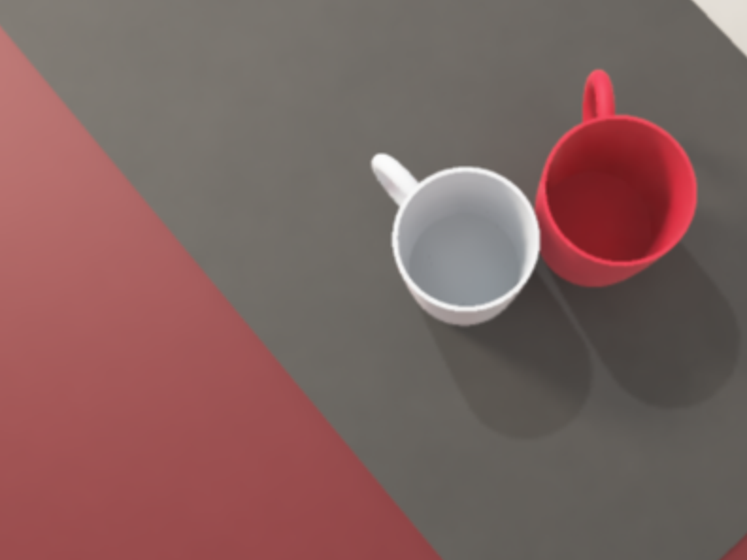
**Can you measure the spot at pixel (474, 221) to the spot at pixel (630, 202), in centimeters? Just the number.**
10

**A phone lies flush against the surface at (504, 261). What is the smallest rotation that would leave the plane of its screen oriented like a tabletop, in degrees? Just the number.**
0

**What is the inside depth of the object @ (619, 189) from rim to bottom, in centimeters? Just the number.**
10

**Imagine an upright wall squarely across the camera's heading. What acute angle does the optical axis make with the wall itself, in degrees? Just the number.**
10

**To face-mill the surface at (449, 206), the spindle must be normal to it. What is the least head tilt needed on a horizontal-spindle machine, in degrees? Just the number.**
3

